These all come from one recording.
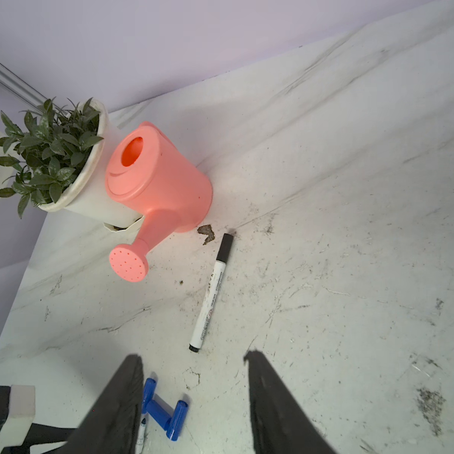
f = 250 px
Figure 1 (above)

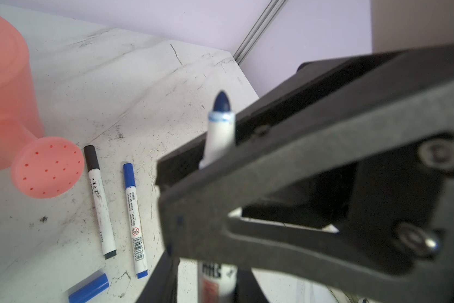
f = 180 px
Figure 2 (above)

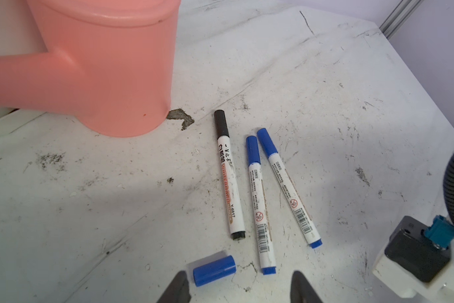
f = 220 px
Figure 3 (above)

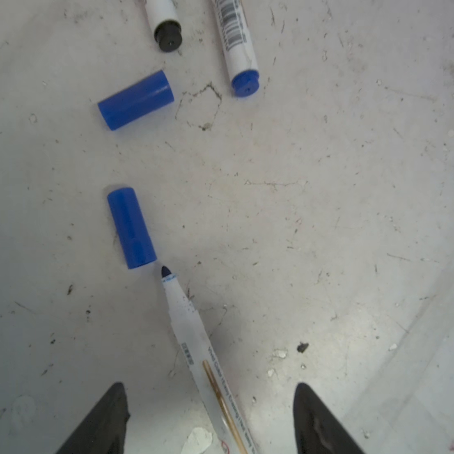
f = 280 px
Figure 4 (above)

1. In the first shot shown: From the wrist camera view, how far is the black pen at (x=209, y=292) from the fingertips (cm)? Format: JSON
{"estimate_cm": 21.7}
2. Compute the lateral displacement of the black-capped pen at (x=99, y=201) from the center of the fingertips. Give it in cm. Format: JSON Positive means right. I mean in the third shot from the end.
{"right_cm": -12.7}
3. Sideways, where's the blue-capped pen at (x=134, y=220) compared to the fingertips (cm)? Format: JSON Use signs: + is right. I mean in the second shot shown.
{"right_cm": -8.8}
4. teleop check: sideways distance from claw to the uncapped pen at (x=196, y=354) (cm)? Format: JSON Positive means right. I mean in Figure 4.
{"right_cm": -0.6}
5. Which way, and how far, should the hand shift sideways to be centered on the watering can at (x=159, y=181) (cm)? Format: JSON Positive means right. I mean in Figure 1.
{"right_cm": -3.4}
